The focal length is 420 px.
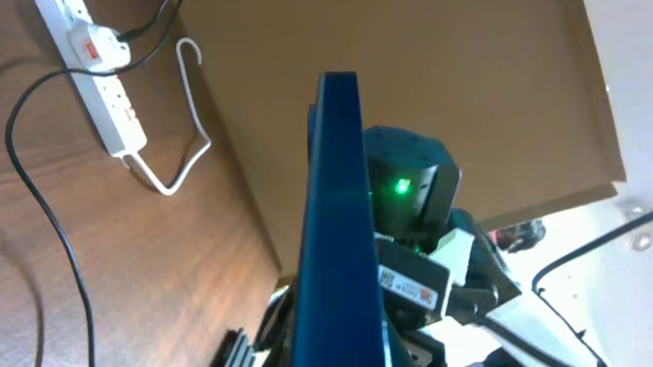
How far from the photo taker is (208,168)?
0.784 meters

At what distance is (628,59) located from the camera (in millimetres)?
2395

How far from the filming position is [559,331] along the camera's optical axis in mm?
372

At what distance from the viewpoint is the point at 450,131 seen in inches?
34.61

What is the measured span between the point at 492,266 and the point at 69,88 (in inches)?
19.19

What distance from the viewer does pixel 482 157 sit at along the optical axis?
0.884 metres

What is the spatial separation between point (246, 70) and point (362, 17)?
0.274 m

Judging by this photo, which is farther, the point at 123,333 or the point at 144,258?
the point at 144,258

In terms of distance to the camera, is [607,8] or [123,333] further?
[607,8]

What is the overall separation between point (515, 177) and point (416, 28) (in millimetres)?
386

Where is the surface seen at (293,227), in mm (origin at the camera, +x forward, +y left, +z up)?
(987, 76, -103)

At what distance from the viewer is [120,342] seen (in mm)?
438

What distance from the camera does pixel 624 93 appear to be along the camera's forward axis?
8.056 ft

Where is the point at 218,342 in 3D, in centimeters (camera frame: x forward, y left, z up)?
(62.2, 15.8, -23.4)

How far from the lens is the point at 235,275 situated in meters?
0.750

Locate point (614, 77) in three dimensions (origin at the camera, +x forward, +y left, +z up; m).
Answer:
(2.439, -1.772, 0.656)

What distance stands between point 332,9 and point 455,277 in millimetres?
769

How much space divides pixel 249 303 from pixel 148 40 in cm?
49.8

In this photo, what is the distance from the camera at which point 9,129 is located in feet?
1.272

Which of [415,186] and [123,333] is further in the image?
[123,333]

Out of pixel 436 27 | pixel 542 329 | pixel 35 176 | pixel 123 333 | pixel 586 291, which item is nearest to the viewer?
pixel 542 329

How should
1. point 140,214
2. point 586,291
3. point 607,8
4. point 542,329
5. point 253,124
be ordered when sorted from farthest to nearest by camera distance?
point 586,291 > point 607,8 > point 253,124 > point 140,214 > point 542,329

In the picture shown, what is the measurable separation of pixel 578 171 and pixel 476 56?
332 millimetres
